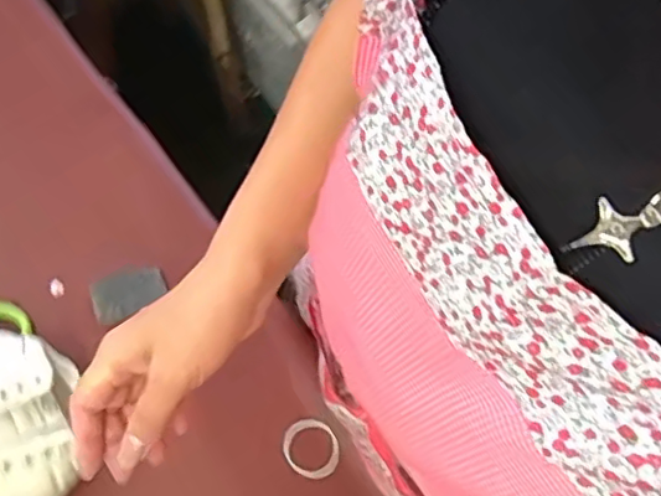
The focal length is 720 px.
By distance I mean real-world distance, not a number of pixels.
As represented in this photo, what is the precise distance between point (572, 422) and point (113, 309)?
0.486m

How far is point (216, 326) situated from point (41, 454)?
0.214 metres

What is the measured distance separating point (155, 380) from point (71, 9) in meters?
1.090

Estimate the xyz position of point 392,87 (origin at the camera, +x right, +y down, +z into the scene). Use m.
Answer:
(0.022, -0.058, 0.263)

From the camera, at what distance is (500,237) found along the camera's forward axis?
23.4 cm

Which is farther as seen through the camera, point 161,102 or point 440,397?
point 161,102

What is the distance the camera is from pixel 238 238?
0.424 m

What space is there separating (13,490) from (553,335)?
431 mm

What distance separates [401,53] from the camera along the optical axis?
0.257 meters

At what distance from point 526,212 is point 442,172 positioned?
0.118ft

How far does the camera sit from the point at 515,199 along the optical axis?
0.224 m

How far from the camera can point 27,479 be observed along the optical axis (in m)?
0.512

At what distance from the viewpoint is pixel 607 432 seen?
241mm

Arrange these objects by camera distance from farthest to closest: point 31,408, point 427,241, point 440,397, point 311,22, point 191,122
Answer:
point 191,122 > point 311,22 > point 31,408 > point 440,397 > point 427,241

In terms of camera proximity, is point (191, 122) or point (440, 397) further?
point (191, 122)

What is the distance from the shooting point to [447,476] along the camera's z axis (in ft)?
1.093

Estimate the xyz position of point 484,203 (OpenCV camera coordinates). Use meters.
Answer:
(0.049, -0.014, 0.235)

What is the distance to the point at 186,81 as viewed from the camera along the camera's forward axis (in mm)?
1468

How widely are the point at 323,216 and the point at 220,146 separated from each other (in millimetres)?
1186

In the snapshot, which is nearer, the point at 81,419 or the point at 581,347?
the point at 581,347

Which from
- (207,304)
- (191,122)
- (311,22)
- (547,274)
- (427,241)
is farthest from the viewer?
(191,122)

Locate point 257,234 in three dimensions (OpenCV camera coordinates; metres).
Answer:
(-0.043, -0.008, 0.422)

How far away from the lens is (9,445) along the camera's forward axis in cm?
50.6
